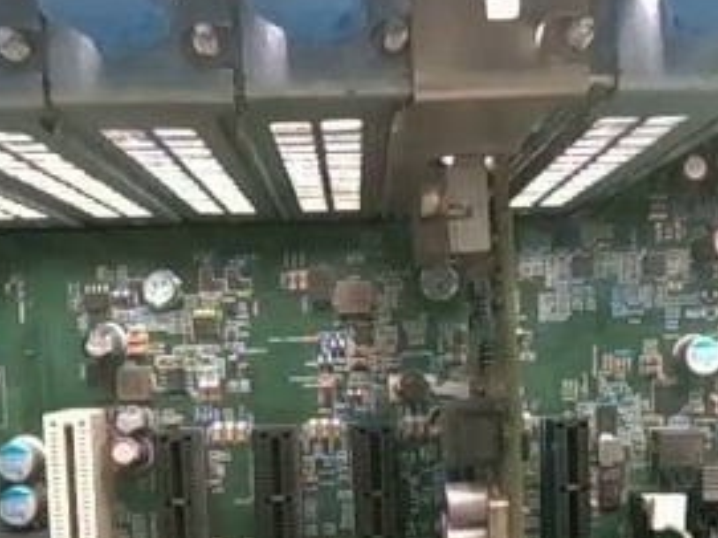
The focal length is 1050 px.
> Find which of the main board at <268, 340> and the surface at <306, 83> lies farther from the camera.
a) the surface at <306, 83> b) the main board at <268, 340>
b
> Distance of the surface at <11, 531> from the lens?
a) 49 mm b) 103 mm c) 216 mm
c
> Given the surface at <409, 473> and the surface at <88, 56>, return the one closer to the camera.
a) the surface at <409, 473> b) the surface at <88, 56>
b
